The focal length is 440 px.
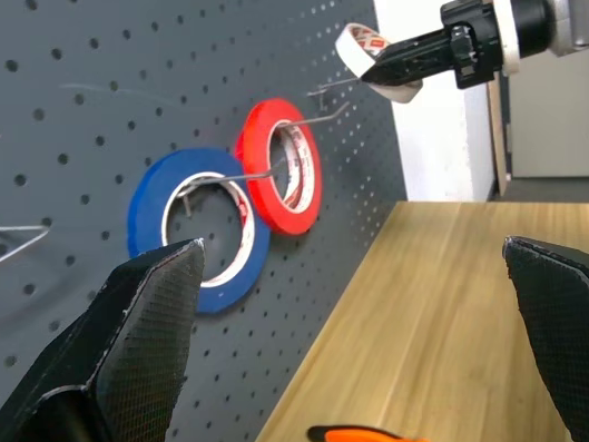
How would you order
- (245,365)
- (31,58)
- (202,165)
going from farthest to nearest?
(245,365), (202,165), (31,58)

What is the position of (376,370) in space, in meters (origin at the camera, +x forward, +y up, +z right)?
(0.400, -0.136, 0.075)

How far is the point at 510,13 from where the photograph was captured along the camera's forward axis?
301 millimetres

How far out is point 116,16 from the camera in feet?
0.866

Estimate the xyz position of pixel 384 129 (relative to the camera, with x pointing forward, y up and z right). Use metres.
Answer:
(0.626, 0.131, 0.129)

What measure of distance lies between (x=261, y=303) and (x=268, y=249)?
0.158ft

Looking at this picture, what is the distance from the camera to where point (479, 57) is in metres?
0.318

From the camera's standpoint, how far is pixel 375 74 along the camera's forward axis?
35.2 cm

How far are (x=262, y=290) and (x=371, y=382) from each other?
5.03 inches

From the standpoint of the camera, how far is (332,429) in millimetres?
359

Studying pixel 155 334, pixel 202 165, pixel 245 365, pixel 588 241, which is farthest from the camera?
pixel 588 241

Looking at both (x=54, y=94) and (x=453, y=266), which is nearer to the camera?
(x=54, y=94)

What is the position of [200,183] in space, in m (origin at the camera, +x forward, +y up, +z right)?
(0.306, 0.026, -0.064)

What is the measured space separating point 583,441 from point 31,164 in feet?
0.814

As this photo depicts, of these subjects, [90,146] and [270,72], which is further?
[270,72]

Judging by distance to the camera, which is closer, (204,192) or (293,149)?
(204,192)

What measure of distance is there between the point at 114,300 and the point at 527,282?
8.2cm

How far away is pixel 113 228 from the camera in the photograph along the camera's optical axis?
26.5 centimetres

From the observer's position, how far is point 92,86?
253mm

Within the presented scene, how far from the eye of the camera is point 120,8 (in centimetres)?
26.6

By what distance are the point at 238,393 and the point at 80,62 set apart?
10.96 inches

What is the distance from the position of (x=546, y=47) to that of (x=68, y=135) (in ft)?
1.106

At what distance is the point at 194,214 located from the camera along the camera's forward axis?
312mm
